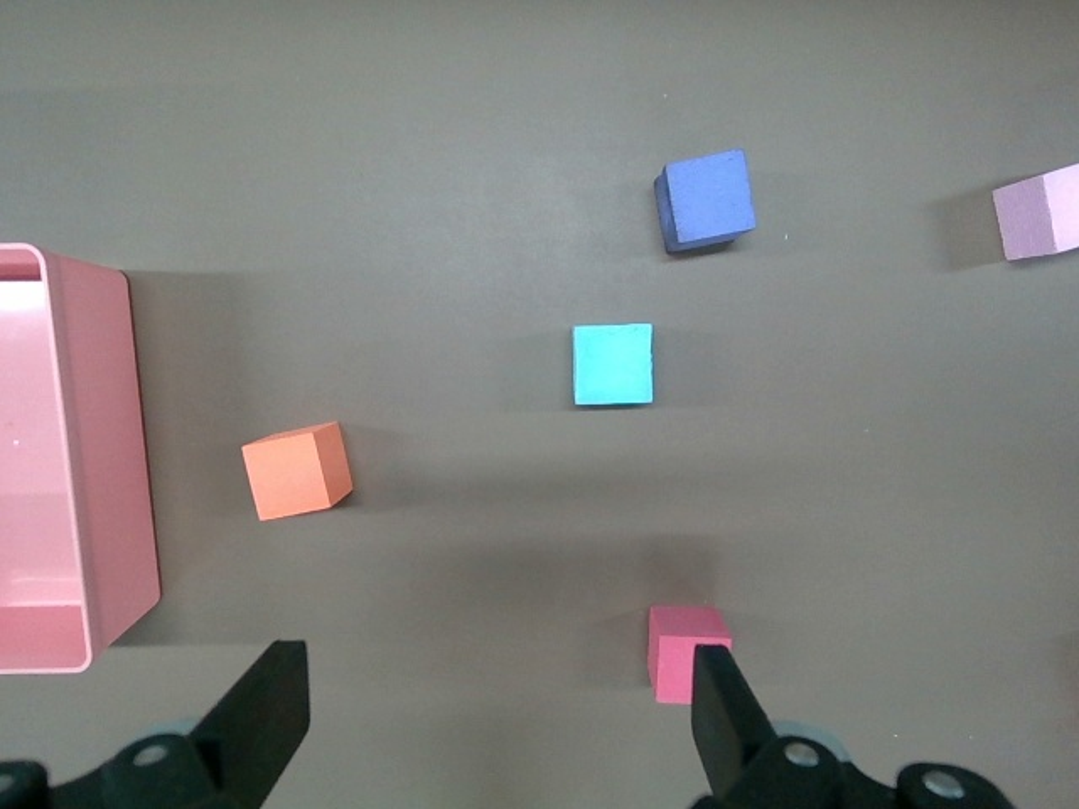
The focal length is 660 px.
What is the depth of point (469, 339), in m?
0.560
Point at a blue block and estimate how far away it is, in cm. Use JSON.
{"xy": [702, 192], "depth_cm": 48.1}
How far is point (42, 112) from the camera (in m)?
0.546
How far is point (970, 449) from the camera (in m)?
0.560
